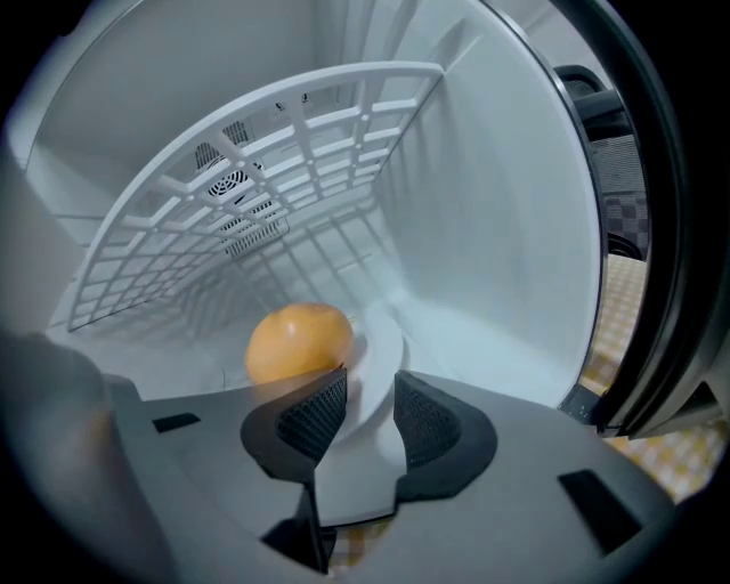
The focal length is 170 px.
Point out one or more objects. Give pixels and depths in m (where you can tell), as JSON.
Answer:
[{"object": "white plate", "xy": [379, 343]}, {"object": "orange", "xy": [298, 343], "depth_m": 0.107}, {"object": "white wire shelf", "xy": [264, 171]}]

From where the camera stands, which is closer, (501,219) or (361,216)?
(501,219)

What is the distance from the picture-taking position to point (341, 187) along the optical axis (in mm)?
177

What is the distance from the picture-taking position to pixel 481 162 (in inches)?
2.53

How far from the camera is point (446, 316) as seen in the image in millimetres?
159

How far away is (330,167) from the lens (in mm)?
122

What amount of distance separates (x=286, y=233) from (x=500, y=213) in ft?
0.73

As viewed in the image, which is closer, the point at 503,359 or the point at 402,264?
the point at 503,359

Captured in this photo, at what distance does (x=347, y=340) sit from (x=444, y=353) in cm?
7.6

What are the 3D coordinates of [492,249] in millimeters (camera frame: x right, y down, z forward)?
(74, -23, 87)

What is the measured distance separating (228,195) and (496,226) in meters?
0.16

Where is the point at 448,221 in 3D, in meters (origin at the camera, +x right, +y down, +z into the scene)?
(0.059, -0.047, 0.111)

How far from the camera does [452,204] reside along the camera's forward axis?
100 millimetres

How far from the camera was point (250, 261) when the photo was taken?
207 millimetres

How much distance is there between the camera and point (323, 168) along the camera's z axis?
121mm

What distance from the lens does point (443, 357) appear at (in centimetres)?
12.0

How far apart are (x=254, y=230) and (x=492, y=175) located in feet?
0.75

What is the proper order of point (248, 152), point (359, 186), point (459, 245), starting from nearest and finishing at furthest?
point (248, 152), point (459, 245), point (359, 186)
